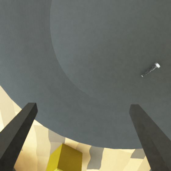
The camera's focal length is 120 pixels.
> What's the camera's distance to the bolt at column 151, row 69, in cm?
~11.9 centimetres.
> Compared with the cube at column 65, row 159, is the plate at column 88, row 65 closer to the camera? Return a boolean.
True
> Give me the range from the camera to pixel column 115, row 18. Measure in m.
~0.103 metres.
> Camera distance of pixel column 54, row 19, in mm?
~105 millimetres.
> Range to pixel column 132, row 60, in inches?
~4.7 inches.
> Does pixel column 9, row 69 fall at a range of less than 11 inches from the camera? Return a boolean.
True
